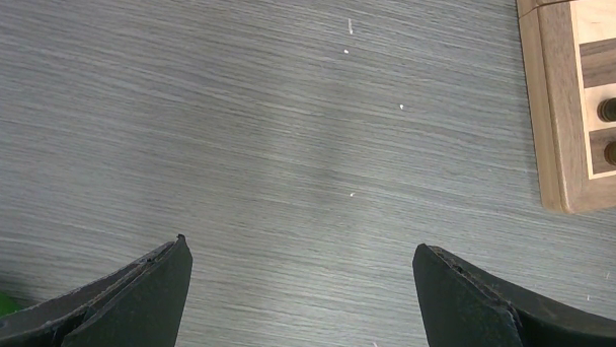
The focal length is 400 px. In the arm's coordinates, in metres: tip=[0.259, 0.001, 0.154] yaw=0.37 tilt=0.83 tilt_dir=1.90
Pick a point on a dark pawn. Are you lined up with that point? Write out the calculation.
Dark pawn: pixel (614, 109)
Going straight down, the gripper lands at: (296, 219)
Error right in the picture ≈ 0.214 m
Error up in the picture ≈ 0.077 m
Picture right, in the arm's axes = (cos(yaw), sin(yaw)) = (cos(0.37), sin(0.37)) = (0.932, 0.362)
Picture up, in the arm's axes = (-sin(yaw), cos(yaw)) = (-0.362, 0.932)
Move = error right × picture right + error up × picture up = 0.214 × (0.932, 0.362) + 0.077 × (-0.362, 0.932) = (0.172, 0.149) m
Goal = tip + move = (0.259, 0.001) + (0.172, 0.149) = (0.431, 0.150) m
Distance to move = √(0.172² + 0.149²) = 0.228 m
Lined up (within 0.02 m)? 0.228 ≥ 0.02, so no
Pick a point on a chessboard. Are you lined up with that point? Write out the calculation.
Chessboard: pixel (576, 2)
Going straight down, the gripper lands at: (296, 219)
Error right in the picture ≈ 0.187 m
Error up in the picture ≈ 0.146 m
Picture right, in the arm's axes = (cos(yaw), sin(yaw)) = (cos(0.37), sin(0.37)) = (0.932, 0.362)
Picture up, in the arm's axes = (-sin(yaw), cos(yaw)) = (-0.362, 0.932)
Move = error right × picture right + error up × picture up = 0.187 × (0.932, 0.362) + 0.146 × (-0.362, 0.932) = (0.121, 0.204) m
Goal = tip + move = (0.259, 0.001) + (0.121, 0.204) = (0.380, 0.205) m
Distance to move = √(0.121² + 0.204²) = 0.237 m
Lined up (within 0.02 m)? 0.237 ≥ 0.02, so no
